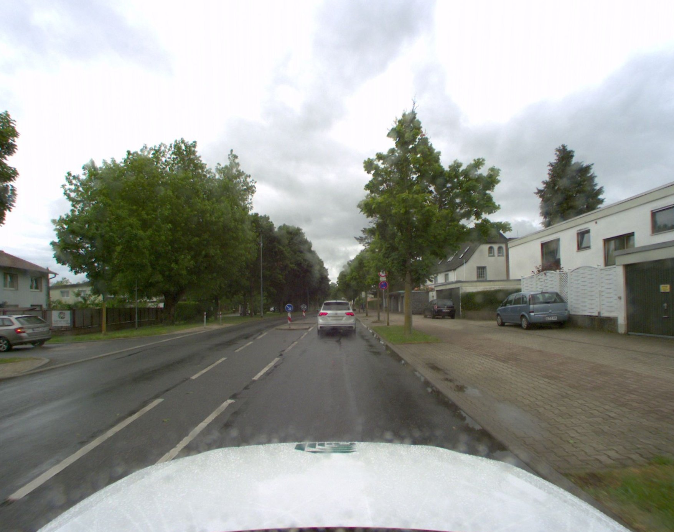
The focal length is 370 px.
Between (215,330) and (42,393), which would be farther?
(215,330)

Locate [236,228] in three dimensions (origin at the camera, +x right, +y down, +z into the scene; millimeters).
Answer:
(-8184, -2953, 30157)

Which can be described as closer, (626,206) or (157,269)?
(626,206)

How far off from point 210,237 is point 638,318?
2590 cm

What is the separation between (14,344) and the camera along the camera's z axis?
13913 mm

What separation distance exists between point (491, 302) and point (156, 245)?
72.7 ft

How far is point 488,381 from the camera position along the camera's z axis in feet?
22.0

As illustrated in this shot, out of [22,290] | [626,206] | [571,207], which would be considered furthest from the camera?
[571,207]

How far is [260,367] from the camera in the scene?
828cm

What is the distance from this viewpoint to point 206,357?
9.90 m

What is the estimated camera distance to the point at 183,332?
19.0 meters

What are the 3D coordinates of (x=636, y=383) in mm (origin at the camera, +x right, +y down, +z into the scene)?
(4760, 1871, 6022)

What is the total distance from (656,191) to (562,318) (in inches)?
378

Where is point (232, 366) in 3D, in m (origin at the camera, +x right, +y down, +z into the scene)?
(-2.48, 2.35, 8.49)

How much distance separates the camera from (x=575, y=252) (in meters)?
25.7

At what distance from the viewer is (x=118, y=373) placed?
7.52 meters

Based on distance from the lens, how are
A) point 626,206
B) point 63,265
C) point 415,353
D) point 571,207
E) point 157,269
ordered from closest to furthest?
point 415,353 < point 63,265 < point 626,206 < point 157,269 < point 571,207

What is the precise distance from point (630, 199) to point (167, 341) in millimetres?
24230

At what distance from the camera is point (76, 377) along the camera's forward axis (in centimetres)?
714

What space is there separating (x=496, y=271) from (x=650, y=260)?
37474 mm

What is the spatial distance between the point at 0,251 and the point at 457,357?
4828cm

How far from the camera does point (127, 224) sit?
20.1 m

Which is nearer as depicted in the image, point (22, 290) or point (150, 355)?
point (150, 355)
